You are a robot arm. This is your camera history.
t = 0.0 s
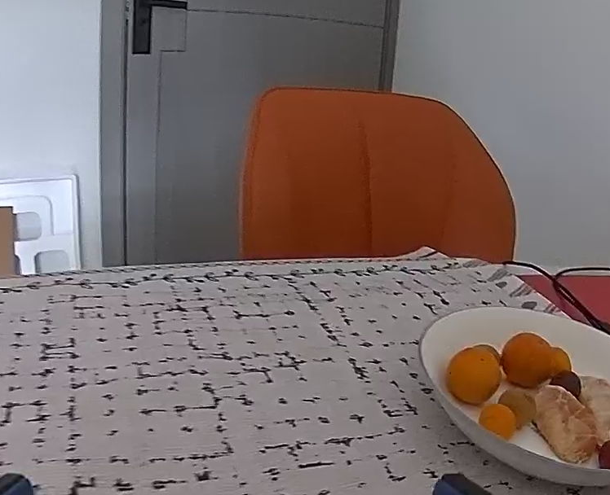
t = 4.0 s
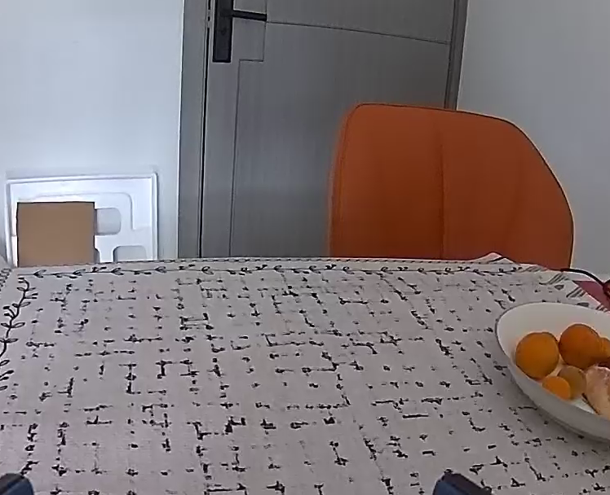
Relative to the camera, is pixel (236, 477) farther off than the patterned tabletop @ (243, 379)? nope
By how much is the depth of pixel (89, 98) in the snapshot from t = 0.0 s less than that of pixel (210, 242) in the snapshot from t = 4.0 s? 30.6 centimeters
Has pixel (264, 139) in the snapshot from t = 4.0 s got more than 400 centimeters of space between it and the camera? nope
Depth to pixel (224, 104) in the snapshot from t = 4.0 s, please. 180.5 centimeters
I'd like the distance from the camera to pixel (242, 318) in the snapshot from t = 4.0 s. 54.2 centimeters
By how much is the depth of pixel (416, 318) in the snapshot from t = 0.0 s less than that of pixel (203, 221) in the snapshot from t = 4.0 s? 137.6 centimeters
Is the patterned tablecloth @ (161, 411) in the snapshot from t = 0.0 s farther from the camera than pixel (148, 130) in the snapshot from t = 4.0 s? nope
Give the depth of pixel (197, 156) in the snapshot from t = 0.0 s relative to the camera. 178.0 centimeters
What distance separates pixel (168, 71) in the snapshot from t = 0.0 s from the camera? 166.9 centimeters
